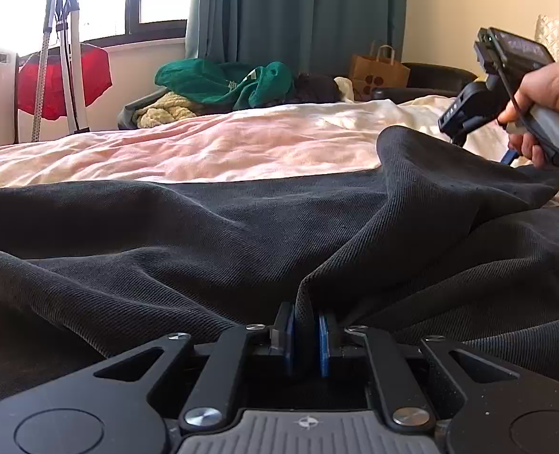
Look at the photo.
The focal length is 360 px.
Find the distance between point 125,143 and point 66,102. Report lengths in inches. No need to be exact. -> It comes to 30 inches.
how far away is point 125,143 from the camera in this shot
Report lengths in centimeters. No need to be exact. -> Point 125,143 sits about 45 centimeters away.
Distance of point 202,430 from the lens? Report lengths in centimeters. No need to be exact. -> About 6 centimeters from the camera.
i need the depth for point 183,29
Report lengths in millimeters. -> Depth: 1477 millimeters.
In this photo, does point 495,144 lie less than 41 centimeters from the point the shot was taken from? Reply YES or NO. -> NO.
